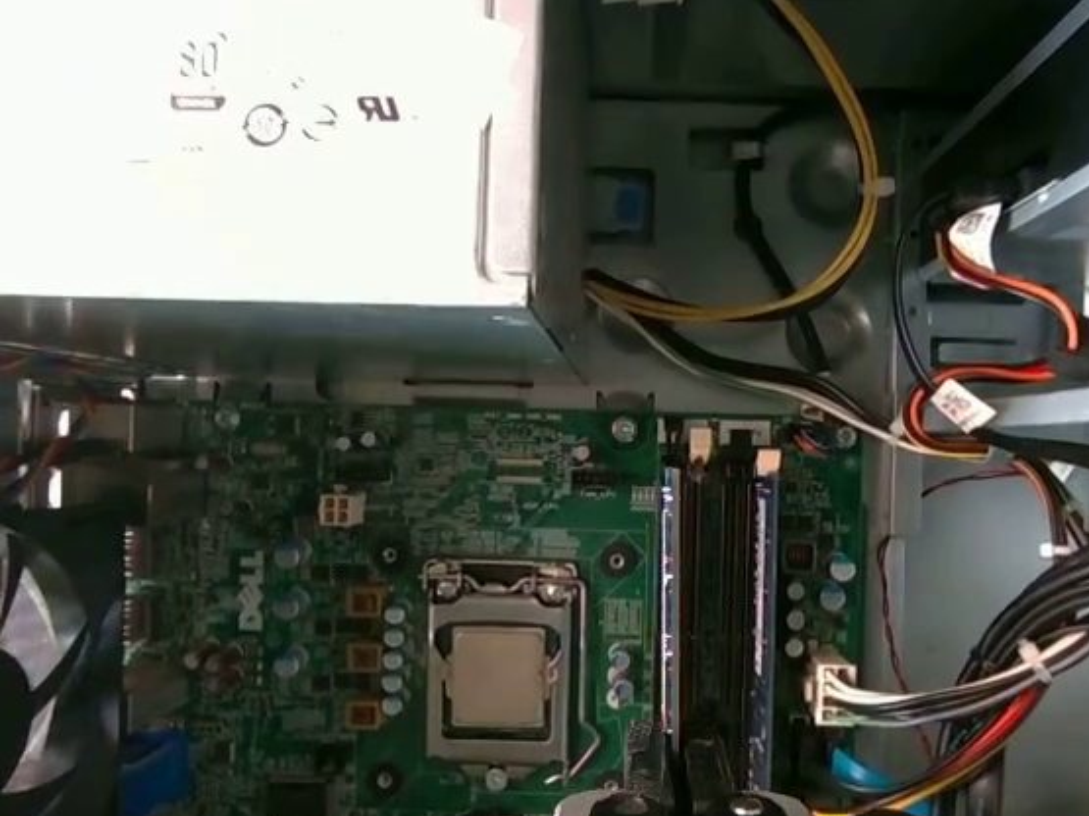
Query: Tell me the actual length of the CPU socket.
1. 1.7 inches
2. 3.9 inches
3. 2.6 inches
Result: 3. 2.6 inches
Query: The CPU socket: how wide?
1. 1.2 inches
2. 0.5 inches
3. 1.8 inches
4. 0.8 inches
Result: 3. 1.8 inches
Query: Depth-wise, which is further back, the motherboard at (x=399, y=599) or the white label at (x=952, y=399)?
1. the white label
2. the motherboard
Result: 2. the motherboard
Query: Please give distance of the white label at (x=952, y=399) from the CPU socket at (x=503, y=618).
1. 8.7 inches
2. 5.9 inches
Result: 2. 5.9 inches
